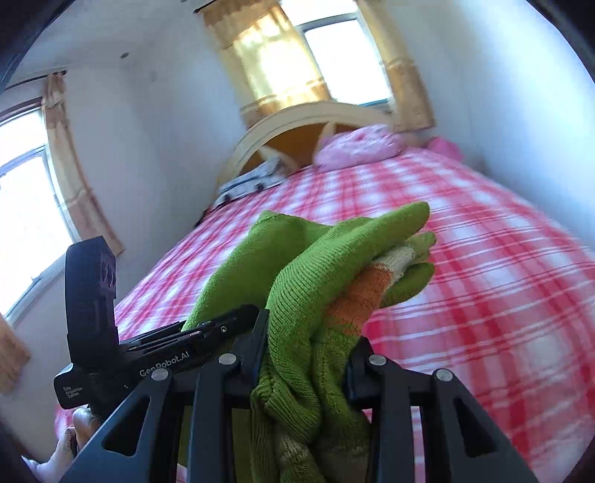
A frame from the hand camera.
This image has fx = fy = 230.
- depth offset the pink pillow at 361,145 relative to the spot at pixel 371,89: -0.7 ft.
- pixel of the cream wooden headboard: 298,123
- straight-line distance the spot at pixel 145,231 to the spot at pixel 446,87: 9.8 ft.
